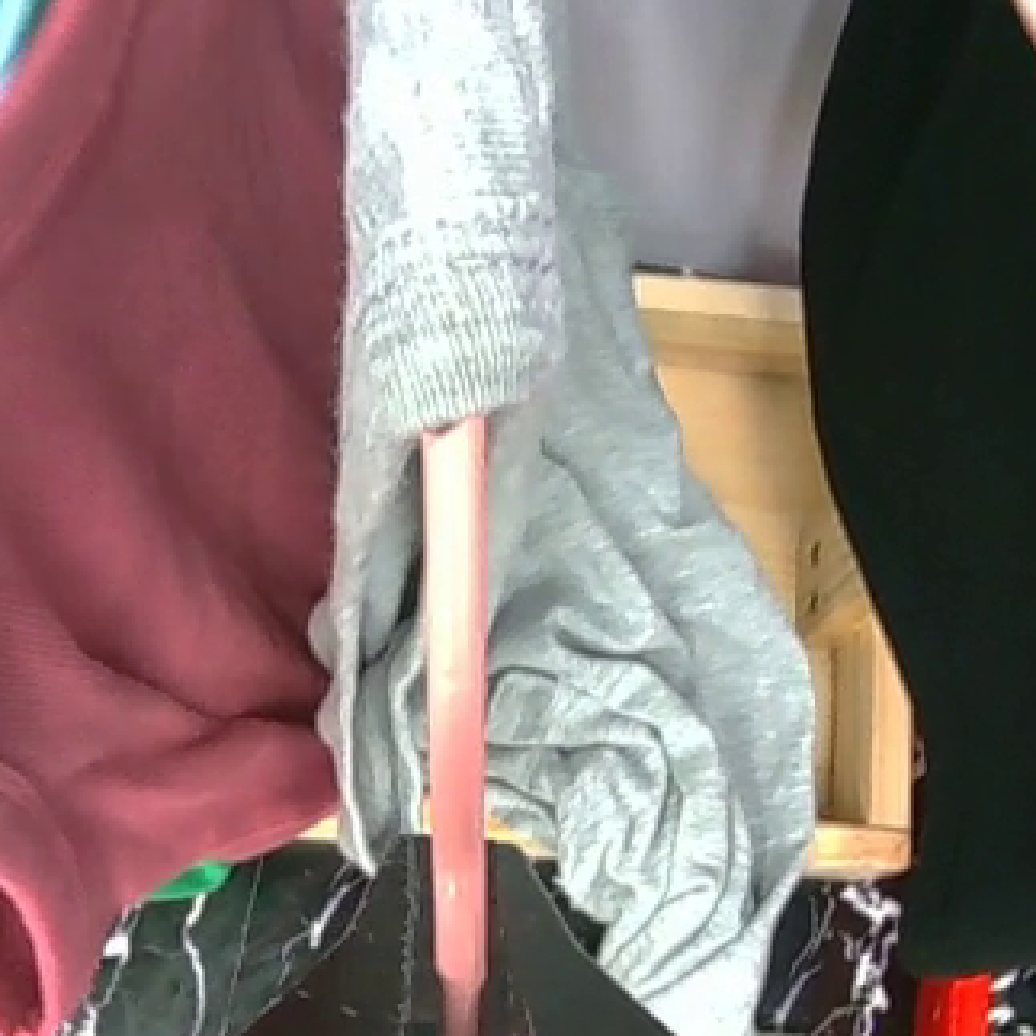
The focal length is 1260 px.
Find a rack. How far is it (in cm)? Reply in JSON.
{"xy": [864, 752], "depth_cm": 48.6}
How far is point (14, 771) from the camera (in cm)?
20.5
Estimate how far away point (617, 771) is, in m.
0.436
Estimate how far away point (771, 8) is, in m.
0.416
